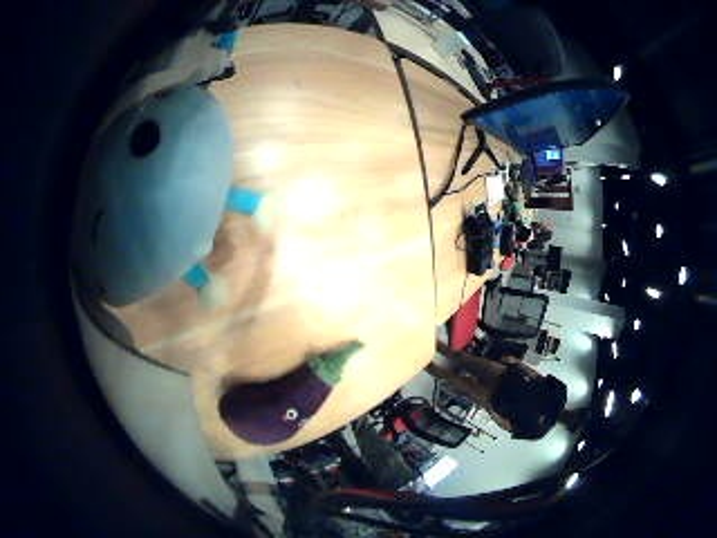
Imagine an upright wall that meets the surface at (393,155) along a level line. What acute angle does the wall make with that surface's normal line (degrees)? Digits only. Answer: 0
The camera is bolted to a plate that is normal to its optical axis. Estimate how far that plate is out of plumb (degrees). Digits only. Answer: 58
